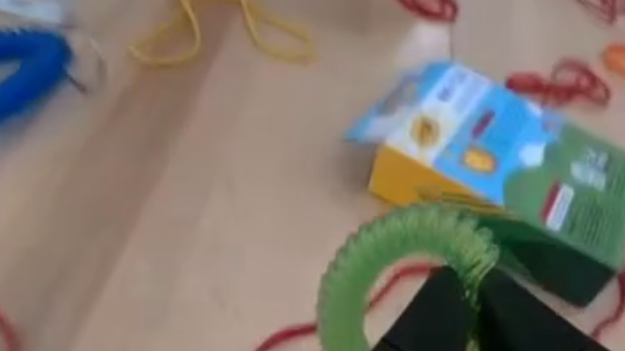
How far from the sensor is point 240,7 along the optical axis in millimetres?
306

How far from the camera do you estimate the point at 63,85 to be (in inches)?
9.62

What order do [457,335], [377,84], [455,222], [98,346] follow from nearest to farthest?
1. [457,335]
2. [455,222]
3. [98,346]
4. [377,84]

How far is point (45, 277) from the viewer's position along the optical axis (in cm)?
18.5

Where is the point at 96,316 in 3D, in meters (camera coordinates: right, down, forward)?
(-0.061, 0.041, 0.178)

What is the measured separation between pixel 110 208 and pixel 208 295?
0.155 ft

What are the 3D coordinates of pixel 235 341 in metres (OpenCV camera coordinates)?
(-0.022, 0.050, 0.177)

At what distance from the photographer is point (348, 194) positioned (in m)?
0.226

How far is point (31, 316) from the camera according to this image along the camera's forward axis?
0.176 metres

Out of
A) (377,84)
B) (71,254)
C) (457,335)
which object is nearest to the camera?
(457,335)

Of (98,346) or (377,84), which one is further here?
(377,84)

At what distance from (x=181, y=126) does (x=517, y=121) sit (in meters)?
0.135

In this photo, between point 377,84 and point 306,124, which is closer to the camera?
point 306,124

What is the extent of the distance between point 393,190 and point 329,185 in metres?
0.026

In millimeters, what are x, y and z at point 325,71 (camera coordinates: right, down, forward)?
(8, -49, 281)

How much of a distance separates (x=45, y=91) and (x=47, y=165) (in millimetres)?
33

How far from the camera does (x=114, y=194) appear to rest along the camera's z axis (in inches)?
8.29

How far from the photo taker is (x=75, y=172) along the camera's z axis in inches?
8.47

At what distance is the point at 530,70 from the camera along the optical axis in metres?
0.317

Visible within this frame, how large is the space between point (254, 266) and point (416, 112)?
0.281 ft

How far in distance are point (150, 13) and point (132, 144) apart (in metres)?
0.089

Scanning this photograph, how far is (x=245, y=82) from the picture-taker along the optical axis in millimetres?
265
